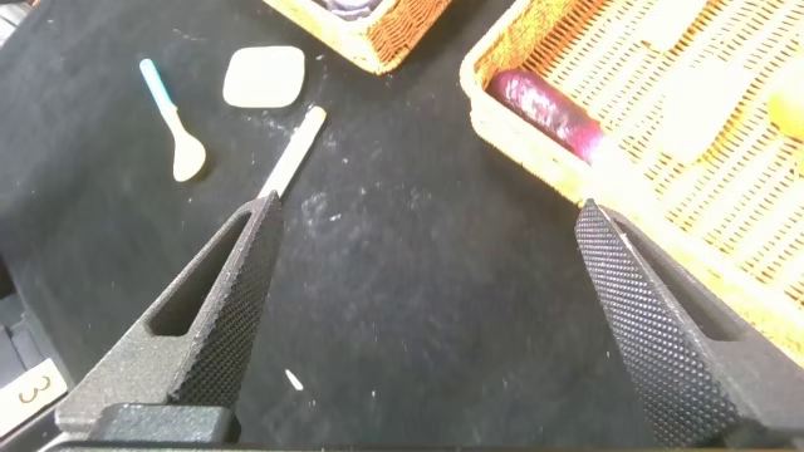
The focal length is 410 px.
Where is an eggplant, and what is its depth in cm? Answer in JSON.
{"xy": [523, 92], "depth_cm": 30.8}
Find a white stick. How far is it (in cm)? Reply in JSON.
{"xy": [292, 158], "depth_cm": 40.7}
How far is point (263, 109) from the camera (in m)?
0.440
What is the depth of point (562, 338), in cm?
30.5
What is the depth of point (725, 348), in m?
0.076
